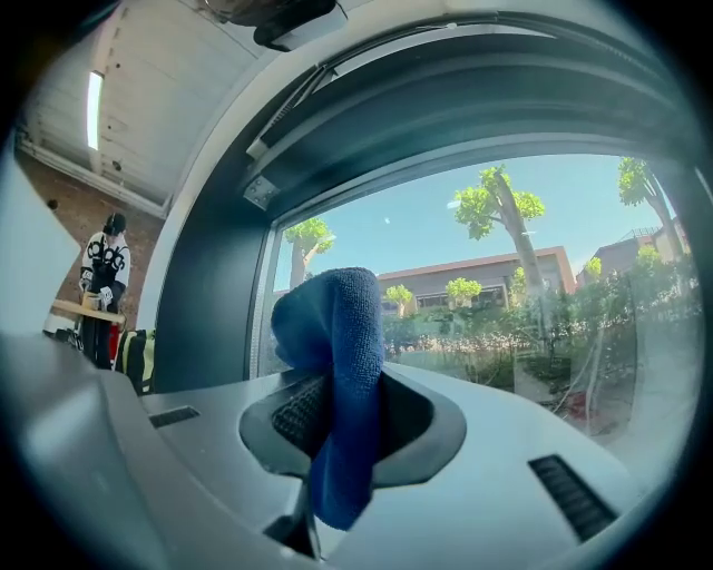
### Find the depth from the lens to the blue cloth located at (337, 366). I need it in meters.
About 0.09 meters from the camera.

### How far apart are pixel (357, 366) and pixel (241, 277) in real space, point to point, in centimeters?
Close to 21 centimeters.

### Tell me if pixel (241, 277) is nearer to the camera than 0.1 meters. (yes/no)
No

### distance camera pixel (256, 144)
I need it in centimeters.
Its depth is about 19 centimeters.

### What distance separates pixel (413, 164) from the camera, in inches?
The camera is 6 inches from pixel (413, 164).

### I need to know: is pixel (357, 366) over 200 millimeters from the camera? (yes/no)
No

